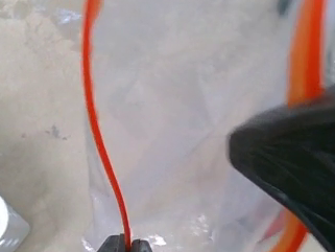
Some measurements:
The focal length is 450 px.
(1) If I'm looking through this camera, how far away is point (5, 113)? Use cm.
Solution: 39.7 centimetres
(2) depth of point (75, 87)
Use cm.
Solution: 40.1 centimetres
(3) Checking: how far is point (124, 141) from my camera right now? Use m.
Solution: 0.382 metres
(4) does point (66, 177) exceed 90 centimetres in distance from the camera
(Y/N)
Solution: N
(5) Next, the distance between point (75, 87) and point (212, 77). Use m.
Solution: 0.120 metres
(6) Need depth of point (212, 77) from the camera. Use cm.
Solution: 39.0 centimetres
